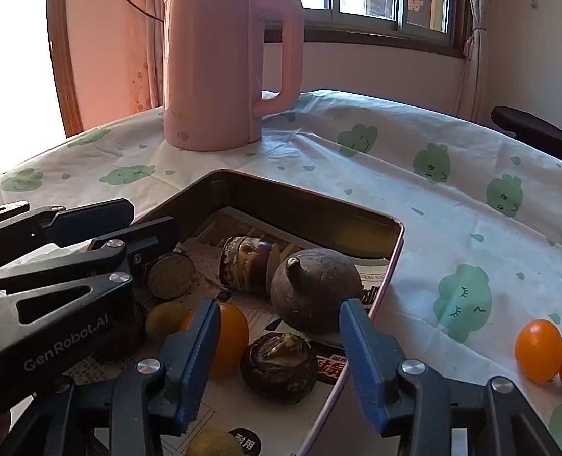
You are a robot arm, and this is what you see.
From where this photo was taken, how far away is the pink kettle near (x=232, y=64)? [cm] A rough figure will do. Digits only.
33
Distance from camera to the large brown fruit near (x=314, y=290): does it exceed 20 cm?
No.
Guess how far the metal tin near (x=314, y=219) is from the lens. [cm] A rough figure will do. Digits only.
22
The dark round fruit near (x=279, y=367) is how far from the camera? [cm] A rough figure will do. Digits only.
13
How far does the spot at pixel (x=386, y=1) lie from the point of view of this shot? [cm] A rough figure will do. Digits only.
133
How far away does the spot at pixel (x=425, y=318) sit from the point where this was shot? [cm] A rough figure will do. Digits only.
18
